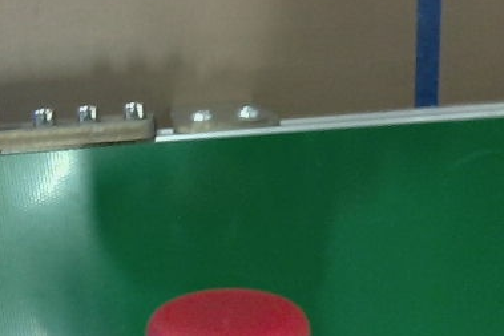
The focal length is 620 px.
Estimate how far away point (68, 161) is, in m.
0.191
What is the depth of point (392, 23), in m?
0.252
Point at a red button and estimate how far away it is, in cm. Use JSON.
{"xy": [220, 334], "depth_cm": 14.5}
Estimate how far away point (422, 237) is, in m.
0.202
